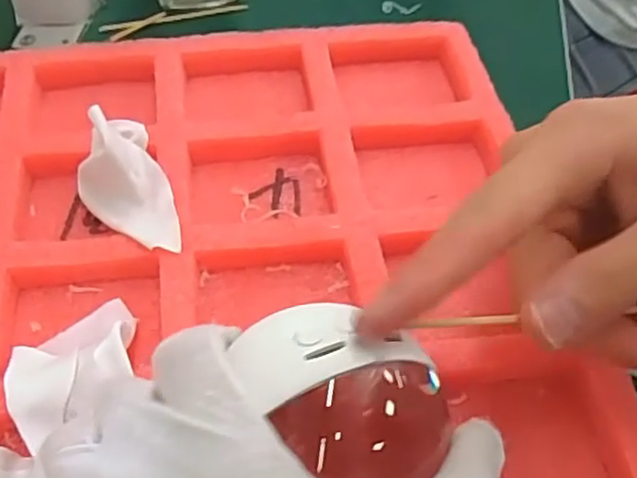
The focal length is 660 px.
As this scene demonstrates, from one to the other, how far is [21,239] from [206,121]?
0.108m

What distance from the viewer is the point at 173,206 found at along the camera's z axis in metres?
0.295

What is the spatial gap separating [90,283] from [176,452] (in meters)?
0.146

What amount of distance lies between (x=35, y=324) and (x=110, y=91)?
15.5 cm

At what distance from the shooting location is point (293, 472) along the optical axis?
0.156 m

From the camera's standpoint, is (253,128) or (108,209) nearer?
(108,209)

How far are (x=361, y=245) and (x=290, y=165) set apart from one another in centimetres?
7.3

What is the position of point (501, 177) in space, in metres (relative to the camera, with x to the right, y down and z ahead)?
(0.051, -0.016, 0.198)

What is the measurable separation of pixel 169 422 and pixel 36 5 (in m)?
0.354

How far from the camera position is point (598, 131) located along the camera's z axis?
20.3cm

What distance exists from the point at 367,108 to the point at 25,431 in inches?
8.82

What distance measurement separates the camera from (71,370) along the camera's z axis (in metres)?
0.240

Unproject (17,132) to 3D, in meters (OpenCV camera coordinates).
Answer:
(-0.150, -0.051, 0.328)

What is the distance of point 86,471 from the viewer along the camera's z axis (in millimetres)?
168

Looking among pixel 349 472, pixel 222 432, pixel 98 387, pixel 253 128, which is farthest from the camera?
pixel 253 128

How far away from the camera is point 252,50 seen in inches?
14.89

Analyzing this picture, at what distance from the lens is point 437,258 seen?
0.594ft

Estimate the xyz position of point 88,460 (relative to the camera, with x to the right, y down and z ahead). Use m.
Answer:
(-0.064, 0.061, 0.171)

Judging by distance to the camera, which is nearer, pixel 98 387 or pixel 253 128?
pixel 98 387

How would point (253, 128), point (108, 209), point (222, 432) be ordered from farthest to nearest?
point (253, 128) > point (108, 209) > point (222, 432)

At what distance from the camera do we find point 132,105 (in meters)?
0.376

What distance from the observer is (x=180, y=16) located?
17.69 inches
